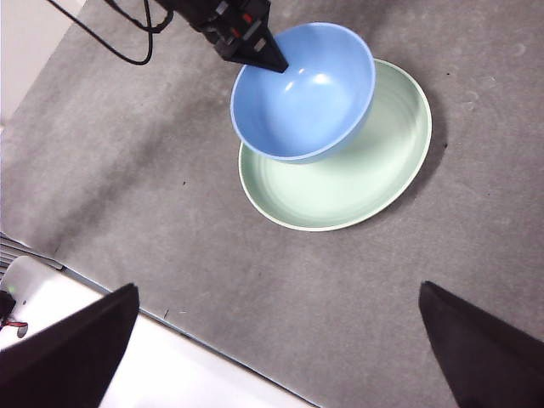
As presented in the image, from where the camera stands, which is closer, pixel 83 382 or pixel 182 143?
pixel 83 382

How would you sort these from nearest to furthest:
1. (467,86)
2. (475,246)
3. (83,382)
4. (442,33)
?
1. (83,382)
2. (475,246)
3. (467,86)
4. (442,33)

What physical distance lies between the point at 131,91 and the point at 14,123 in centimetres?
28.5

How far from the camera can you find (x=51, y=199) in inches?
22.58

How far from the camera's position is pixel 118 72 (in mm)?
635

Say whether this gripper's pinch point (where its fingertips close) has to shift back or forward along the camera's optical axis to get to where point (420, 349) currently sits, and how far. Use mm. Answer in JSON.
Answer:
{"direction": "forward", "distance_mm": 177}

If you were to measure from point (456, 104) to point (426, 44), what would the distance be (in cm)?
8.5

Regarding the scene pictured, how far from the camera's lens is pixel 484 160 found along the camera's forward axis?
337mm

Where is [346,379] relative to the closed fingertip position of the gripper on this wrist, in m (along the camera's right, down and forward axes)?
(0.054, 0.114, 0.190)

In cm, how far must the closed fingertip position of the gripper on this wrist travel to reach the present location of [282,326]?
24.5

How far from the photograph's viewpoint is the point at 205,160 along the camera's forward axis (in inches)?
18.75

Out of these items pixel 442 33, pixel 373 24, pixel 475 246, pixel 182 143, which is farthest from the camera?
pixel 182 143

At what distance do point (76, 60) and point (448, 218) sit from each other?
0.701 metres

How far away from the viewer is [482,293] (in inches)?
11.72

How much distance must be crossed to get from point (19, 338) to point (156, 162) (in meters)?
0.279

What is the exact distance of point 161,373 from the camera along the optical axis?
386 mm

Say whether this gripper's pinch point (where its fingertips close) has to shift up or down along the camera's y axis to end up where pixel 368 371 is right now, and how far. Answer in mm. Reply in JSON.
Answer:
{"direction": "down", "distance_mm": 106}

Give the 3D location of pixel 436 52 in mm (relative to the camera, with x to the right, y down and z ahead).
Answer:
(164, -157, 400)

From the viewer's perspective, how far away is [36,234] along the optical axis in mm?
556

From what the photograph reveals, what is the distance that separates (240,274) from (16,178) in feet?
1.567

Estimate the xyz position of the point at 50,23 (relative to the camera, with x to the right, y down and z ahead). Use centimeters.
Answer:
(-45.9, -36.1, 77.1)

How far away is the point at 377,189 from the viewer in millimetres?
361

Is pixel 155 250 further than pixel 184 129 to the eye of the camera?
No

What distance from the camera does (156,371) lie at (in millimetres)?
388

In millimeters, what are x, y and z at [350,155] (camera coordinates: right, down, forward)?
(74, -49, 394)

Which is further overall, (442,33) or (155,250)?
(155,250)

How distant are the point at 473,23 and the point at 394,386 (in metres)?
0.358
